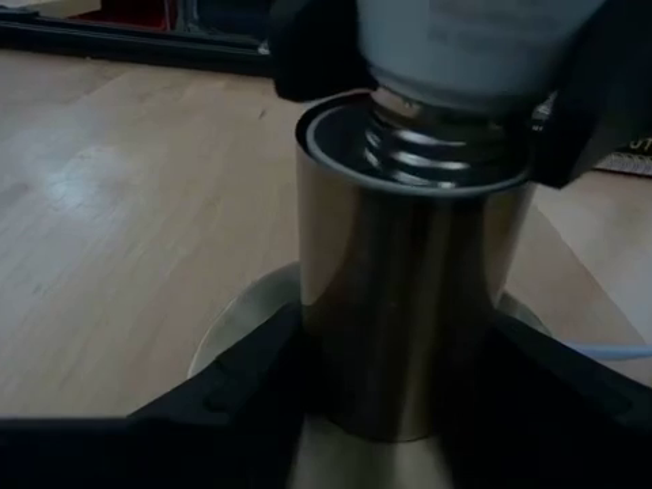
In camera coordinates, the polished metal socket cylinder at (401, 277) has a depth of 67 millimetres.
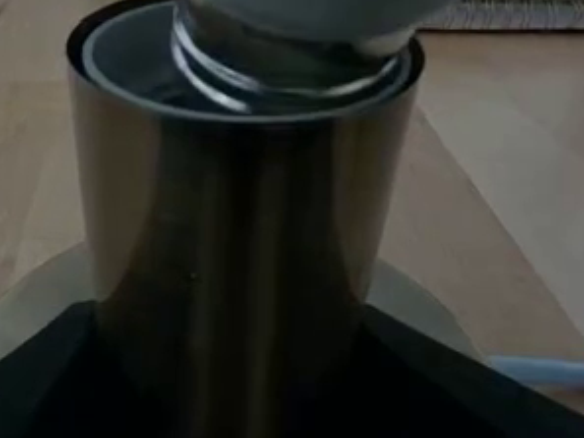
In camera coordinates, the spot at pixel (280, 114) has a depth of 72 millimetres.
